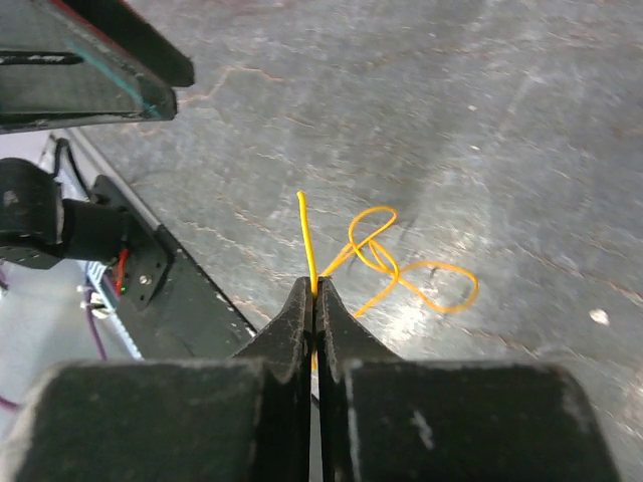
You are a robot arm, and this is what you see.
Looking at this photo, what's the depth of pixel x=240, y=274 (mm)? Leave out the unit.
334
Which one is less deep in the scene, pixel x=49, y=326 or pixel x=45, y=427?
pixel x=45, y=427
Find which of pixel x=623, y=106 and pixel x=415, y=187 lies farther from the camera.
pixel x=415, y=187
